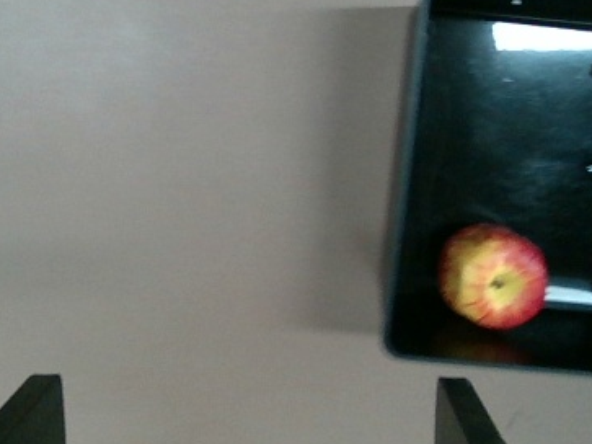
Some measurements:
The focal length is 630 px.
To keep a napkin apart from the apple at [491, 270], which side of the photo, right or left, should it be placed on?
Left
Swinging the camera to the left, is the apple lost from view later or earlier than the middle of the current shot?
Earlier
